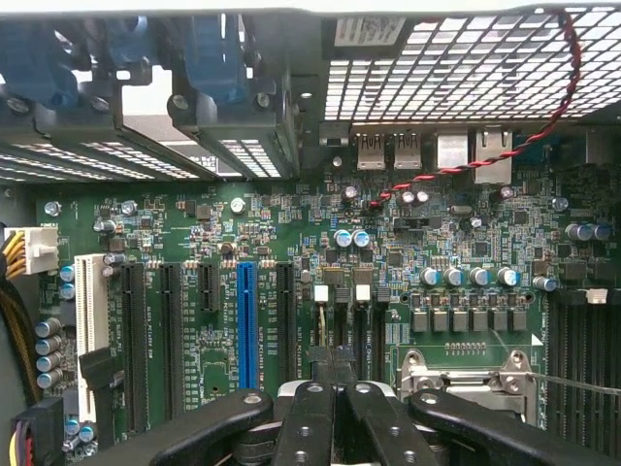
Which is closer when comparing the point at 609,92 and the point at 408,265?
the point at 609,92

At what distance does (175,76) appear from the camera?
0.299 feet

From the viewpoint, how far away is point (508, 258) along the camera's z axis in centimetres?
20.2

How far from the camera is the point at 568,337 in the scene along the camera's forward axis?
20.1 centimetres

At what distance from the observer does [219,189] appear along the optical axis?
8.00 inches

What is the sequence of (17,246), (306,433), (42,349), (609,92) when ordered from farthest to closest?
1. (42,349)
2. (17,246)
3. (609,92)
4. (306,433)

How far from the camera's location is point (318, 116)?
0.157 m

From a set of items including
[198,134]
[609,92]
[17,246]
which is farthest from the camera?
[17,246]

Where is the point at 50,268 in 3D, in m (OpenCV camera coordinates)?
(-0.136, 0.016, 0.199)

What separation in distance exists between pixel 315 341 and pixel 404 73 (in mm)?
140

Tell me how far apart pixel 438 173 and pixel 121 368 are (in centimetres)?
19.1

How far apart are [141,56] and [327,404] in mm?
95

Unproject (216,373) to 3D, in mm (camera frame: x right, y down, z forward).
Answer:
(-50, 73, 206)

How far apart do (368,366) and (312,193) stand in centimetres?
9.6

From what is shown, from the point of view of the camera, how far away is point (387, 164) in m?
0.197

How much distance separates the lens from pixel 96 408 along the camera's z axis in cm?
19.0

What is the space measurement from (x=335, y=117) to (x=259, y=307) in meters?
0.105

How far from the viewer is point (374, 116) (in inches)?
6.31

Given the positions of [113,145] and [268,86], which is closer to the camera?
[268,86]

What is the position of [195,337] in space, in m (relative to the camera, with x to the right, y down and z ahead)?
(-0.061, 0.054, 0.206)

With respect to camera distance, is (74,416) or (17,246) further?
(74,416)

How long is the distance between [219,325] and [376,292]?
0.086 m

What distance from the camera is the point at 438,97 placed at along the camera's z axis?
137mm
